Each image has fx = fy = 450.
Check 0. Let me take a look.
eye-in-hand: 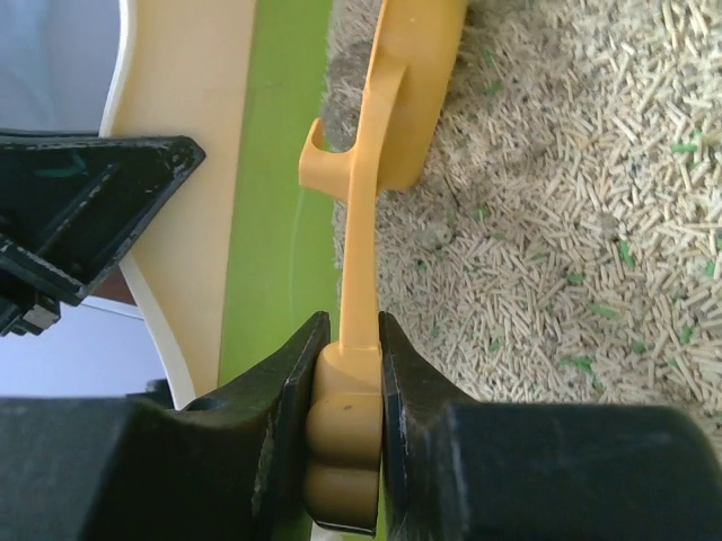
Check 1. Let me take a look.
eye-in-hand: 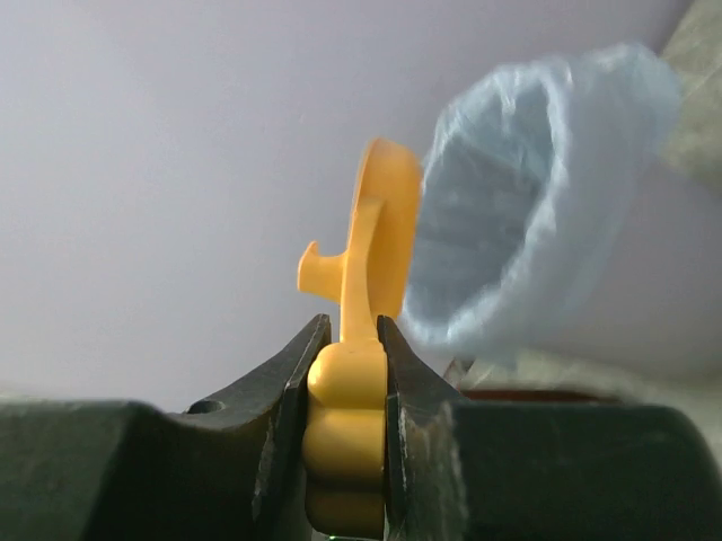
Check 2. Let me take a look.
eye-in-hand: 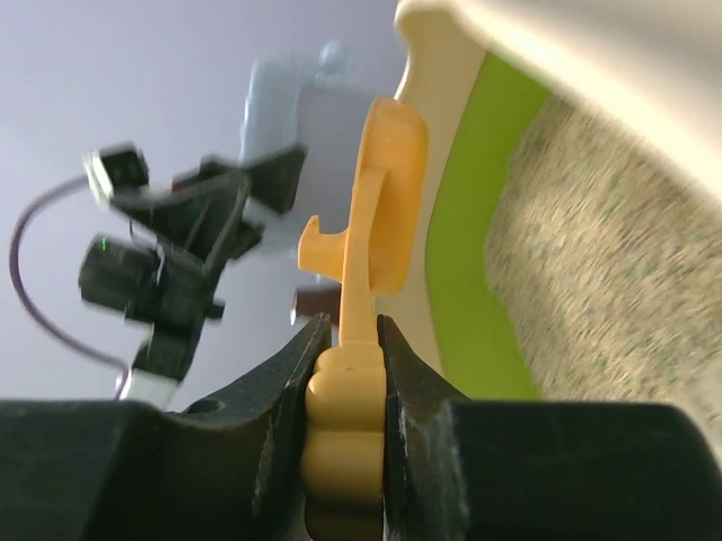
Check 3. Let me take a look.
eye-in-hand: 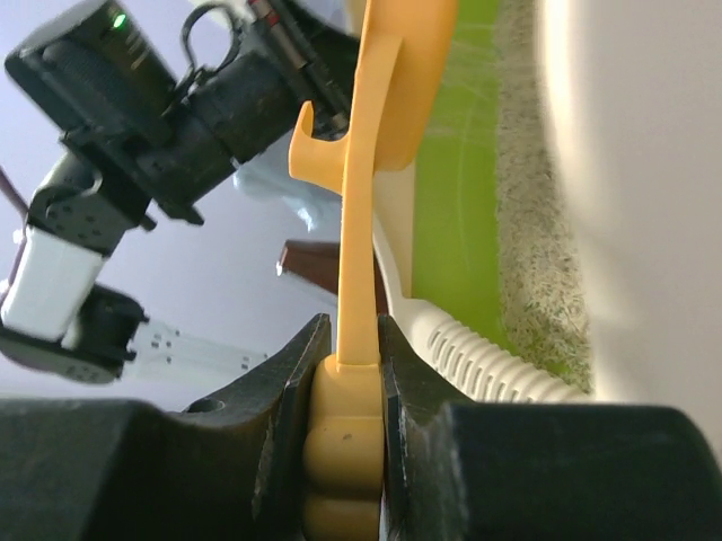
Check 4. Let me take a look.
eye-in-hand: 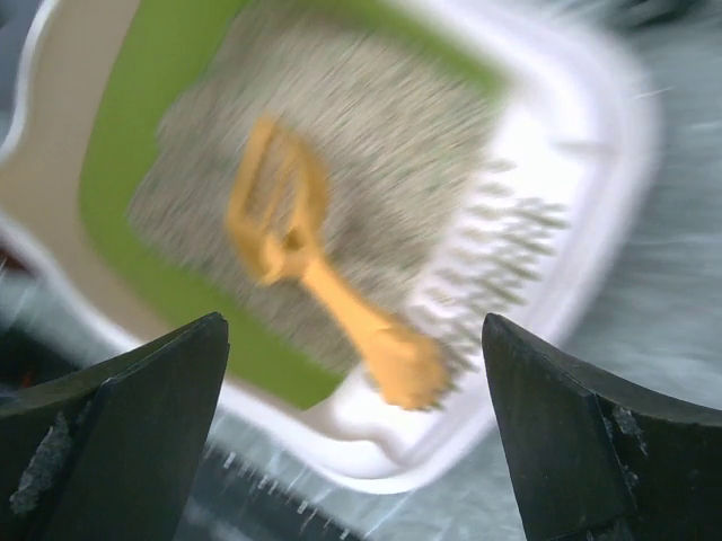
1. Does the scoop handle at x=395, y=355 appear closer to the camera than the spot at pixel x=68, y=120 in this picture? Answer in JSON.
{"answer": true}
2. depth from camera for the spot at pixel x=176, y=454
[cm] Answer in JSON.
{"answer_cm": 11.8}
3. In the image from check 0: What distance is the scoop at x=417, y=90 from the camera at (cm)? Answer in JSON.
{"answer_cm": 16.8}
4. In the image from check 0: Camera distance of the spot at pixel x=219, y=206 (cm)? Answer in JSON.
{"answer_cm": 23.1}
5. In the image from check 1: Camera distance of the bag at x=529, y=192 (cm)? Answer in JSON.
{"answer_cm": 47.2}
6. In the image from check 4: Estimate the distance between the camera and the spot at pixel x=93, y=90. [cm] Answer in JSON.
{"answer_cm": 31.1}
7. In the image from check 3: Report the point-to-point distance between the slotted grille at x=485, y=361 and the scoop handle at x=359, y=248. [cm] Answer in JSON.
{"answer_cm": 17.3}
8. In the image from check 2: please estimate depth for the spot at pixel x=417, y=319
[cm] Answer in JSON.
{"answer_cm": 38.5}
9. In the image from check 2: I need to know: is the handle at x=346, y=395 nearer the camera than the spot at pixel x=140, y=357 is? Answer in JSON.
{"answer": true}
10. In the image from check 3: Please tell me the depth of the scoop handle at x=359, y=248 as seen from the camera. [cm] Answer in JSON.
{"answer_cm": 12.4}
